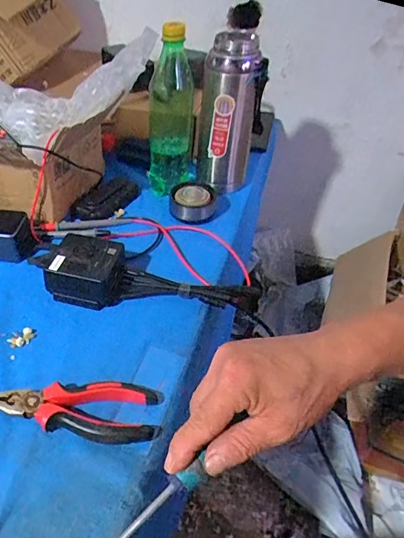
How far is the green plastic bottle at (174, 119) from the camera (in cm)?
63.4
